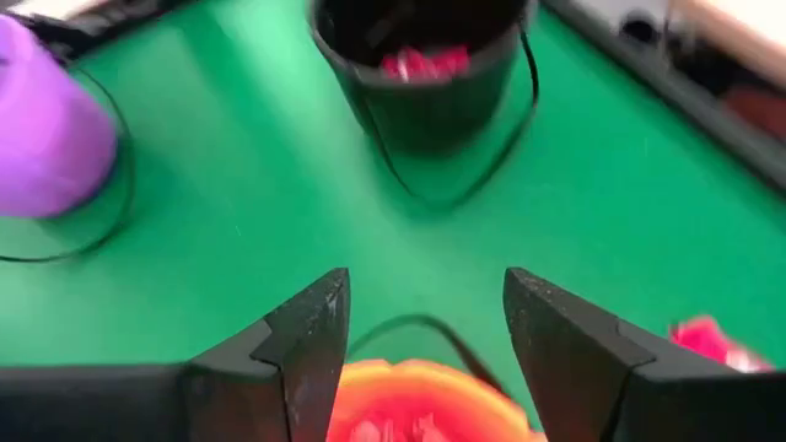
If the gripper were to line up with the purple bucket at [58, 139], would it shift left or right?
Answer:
left
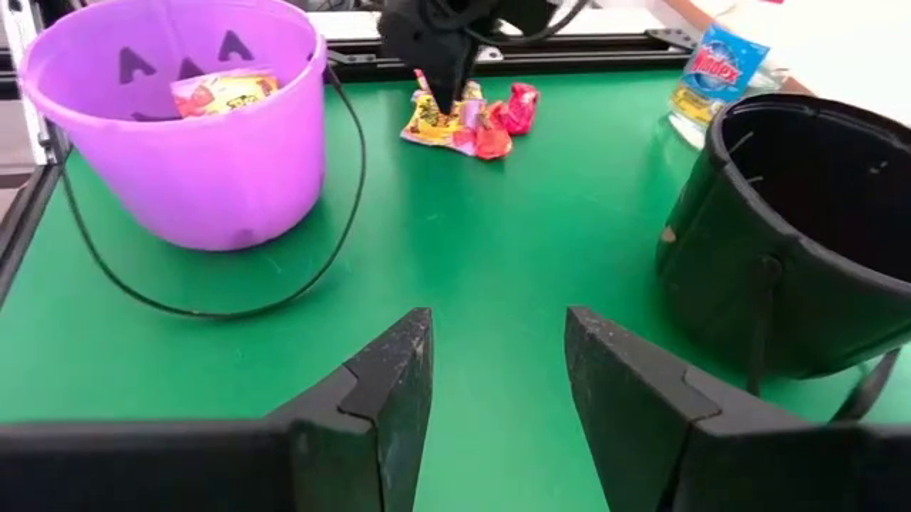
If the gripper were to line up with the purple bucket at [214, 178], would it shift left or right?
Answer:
left
